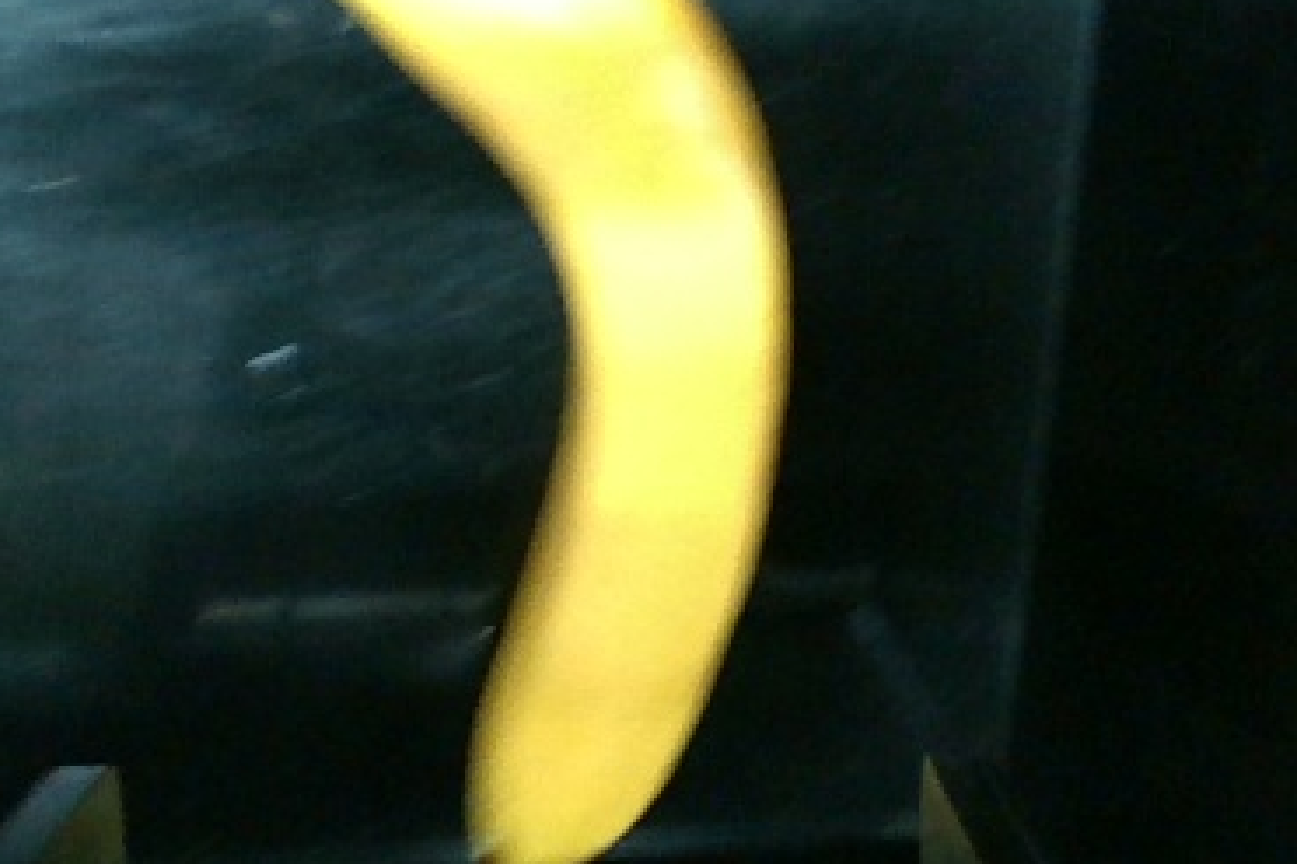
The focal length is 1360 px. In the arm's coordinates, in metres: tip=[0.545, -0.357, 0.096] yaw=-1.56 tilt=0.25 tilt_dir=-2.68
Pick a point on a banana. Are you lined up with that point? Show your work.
Banana: pixel (515, 1)
Spot straight below the gripper: (502, 449)
Offset right in the image ≈ 0.004 m
Offset up in the image ≈ 0.087 m
Image right, in the arm's axes = (cos(yaw), sin(yaw)) = (cos(-1.56), sin(-1.56)) = (0.011, -1.000)
Image up, in the arm's axes = (-sin(yaw), cos(yaw)) = (1.000, 0.011)
Move = offset right · image right + offset up · image up = 0.004 · (0.011, -1.000) + 0.087 · (1.000, 0.011) = (0.087, -0.003) m
Goal = tip + move = (0.545, -0.357) + (0.087, -0.003) = (0.632, -0.360) m
Distance to move = √(0.087² + (-0.003)²) = 0.087 m
Lined up (within 0.02 m)? 0.087 ≥ 0.02, so no
